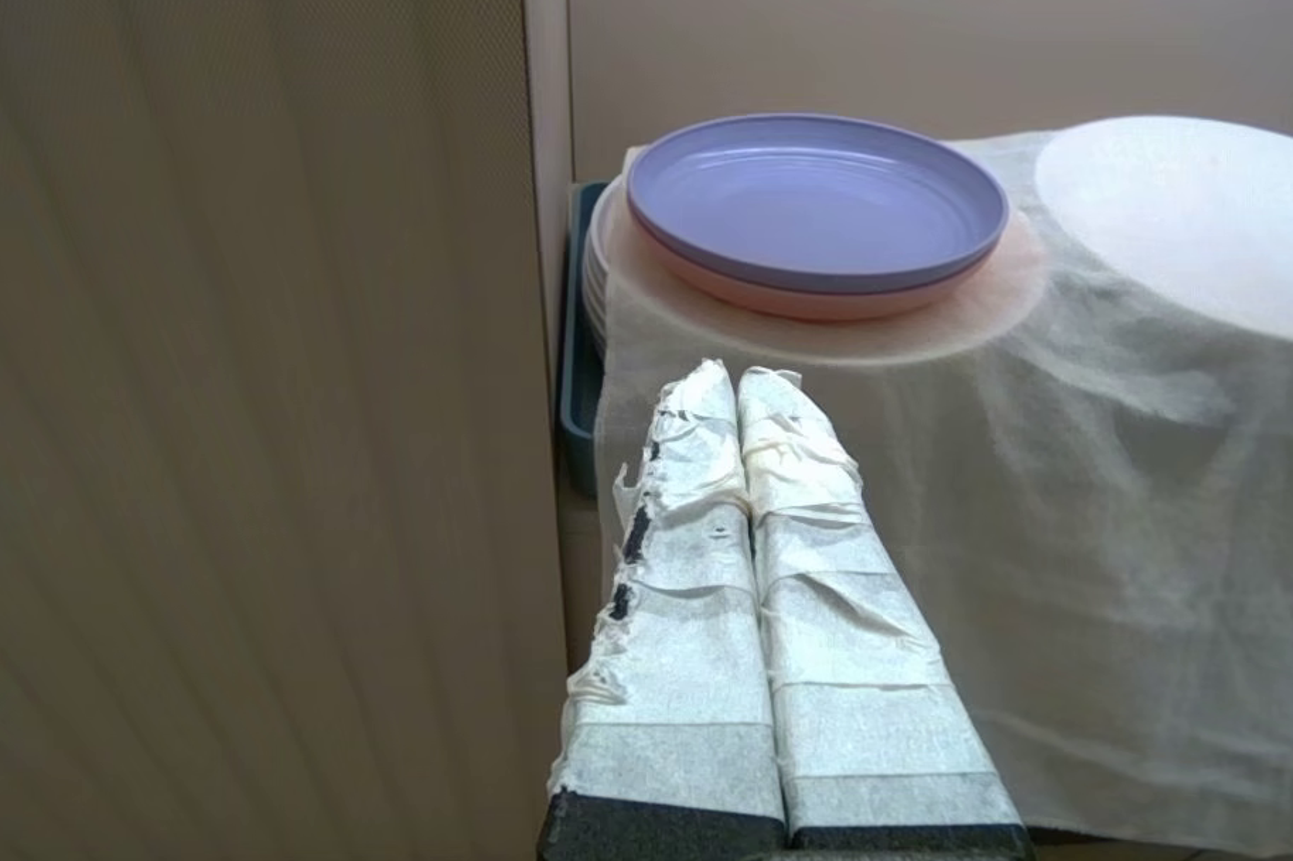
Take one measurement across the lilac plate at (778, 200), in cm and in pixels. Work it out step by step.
Physical size ≈ 20.0 cm
Edge pixels: (626, 190), (1007, 217)
Apparent size = sqrt((1007 - 626)^2 + (217 - 190)^2) = 382 px
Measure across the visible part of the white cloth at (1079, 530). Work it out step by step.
Physical size ≈ 42.8 cm
Edge pixels: (1079, 129), (1079, 829)
Apparent size = 829 - 129 = 700 px
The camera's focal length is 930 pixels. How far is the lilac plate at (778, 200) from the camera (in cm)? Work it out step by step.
Depth = focal length * physical size / apparent size = 930 * 20.0 / 382 = 48.7 cm
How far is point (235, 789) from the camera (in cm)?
59.2
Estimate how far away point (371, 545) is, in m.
0.433
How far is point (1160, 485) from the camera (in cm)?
45.5
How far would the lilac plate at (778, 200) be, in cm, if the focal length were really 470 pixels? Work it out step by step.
Depth = focal length * physical size / apparent size = 470 * 20.0 / 382 = 24.6 cm
